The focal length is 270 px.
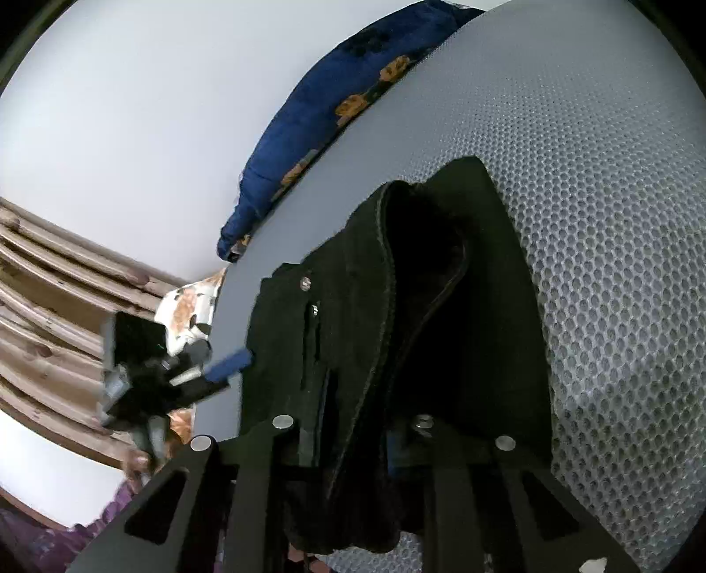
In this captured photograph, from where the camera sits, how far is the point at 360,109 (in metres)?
0.34

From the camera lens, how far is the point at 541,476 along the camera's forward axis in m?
0.04

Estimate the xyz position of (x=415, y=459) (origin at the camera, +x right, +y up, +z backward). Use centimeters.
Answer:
(1.7, -4.3, -6.3)

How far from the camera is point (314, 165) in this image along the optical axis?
437mm

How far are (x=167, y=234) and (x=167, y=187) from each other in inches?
9.62

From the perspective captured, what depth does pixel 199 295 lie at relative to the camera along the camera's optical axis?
77.1 centimetres

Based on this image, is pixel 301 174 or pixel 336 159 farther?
pixel 301 174

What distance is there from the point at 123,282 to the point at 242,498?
4.276 feet

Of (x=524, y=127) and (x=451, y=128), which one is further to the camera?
(x=451, y=128)

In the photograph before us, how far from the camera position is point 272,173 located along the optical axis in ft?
1.51

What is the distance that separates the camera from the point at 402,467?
0.198ft

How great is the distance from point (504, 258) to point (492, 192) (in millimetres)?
43

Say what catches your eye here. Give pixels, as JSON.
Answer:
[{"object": "pants", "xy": [424, 300]}]

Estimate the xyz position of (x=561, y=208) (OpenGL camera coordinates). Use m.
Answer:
(0.104, 0.044, -0.101)

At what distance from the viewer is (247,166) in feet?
1.57

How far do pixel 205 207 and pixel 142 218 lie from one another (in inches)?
11.46

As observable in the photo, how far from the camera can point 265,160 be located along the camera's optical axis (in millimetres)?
444
